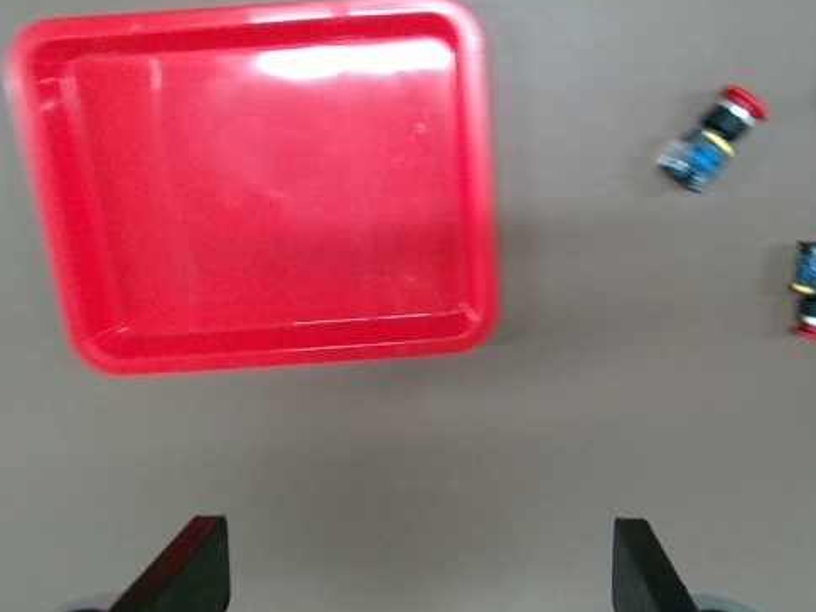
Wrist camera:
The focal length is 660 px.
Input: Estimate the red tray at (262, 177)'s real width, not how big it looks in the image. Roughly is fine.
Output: 33 cm
